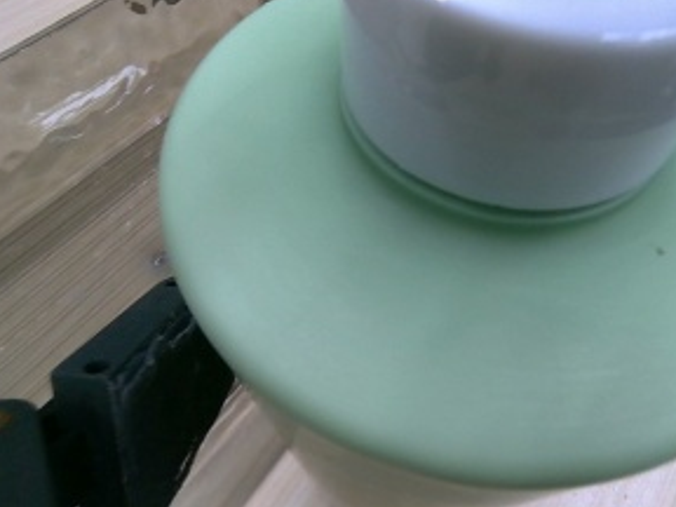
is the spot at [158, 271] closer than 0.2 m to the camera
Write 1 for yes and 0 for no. 0
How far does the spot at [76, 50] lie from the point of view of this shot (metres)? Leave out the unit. 0.252
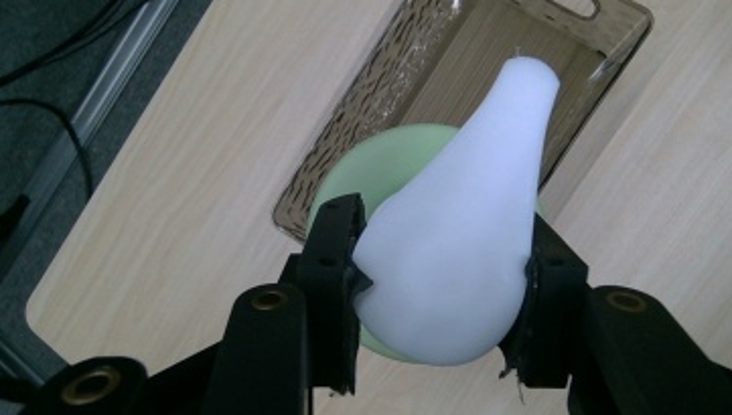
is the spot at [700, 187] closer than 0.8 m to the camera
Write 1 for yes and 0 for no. 1
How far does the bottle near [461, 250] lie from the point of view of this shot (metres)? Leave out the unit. 0.086
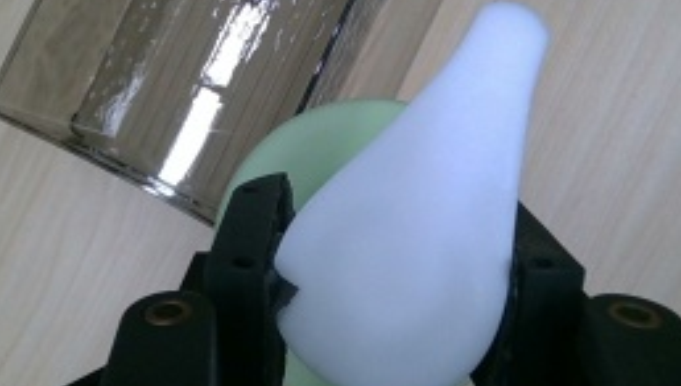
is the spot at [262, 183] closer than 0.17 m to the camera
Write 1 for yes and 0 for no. 1
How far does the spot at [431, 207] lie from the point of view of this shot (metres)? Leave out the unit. 0.088
